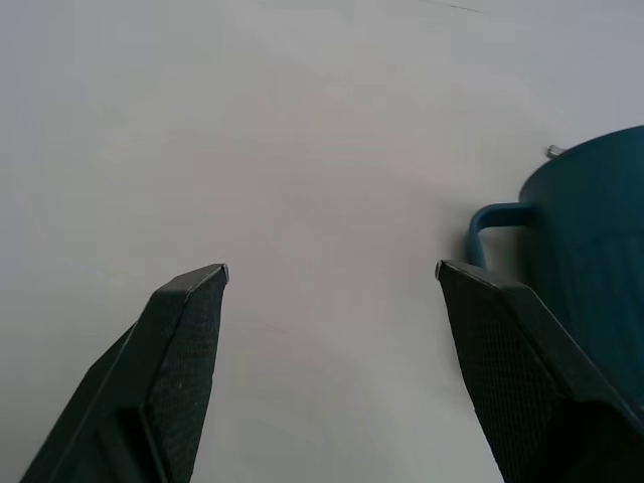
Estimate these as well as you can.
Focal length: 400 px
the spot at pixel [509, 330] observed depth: 6.6 centimetres.
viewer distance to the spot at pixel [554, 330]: 6.4 centimetres.
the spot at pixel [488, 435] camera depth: 7.5 centimetres.
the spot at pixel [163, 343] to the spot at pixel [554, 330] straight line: 6.3 centimetres.
